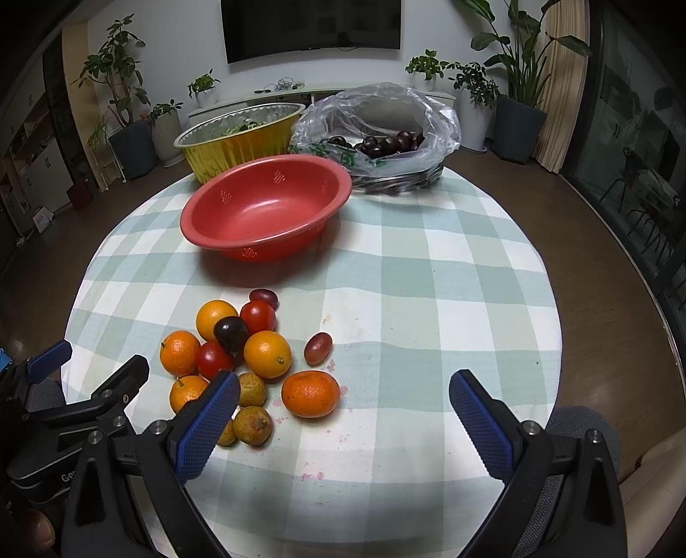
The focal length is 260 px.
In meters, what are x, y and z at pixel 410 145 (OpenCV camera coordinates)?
(0.111, -0.252, 0.374)

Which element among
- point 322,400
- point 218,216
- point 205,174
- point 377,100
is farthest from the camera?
point 205,174

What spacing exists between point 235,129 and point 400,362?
54.4 centimetres

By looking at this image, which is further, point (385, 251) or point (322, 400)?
point (385, 251)

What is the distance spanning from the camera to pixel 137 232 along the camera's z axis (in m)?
0.332

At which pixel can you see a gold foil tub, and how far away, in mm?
[240, 137], 305 mm

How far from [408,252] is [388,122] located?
268 millimetres

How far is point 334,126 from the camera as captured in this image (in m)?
0.394

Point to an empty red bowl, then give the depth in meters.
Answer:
(266, 205), 0.335 meters

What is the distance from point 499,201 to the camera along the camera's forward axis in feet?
3.993

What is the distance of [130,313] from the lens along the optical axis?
0.232m

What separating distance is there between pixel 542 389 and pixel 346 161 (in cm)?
34.3

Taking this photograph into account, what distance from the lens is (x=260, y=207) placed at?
33.2cm

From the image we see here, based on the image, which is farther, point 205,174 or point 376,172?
point 205,174

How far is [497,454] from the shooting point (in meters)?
0.062

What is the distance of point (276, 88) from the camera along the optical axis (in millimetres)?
1490

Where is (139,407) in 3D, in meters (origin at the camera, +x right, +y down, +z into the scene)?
(-0.184, 0.099, 0.169)

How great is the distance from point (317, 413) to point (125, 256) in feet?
1.222

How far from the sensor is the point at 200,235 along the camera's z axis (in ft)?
0.721
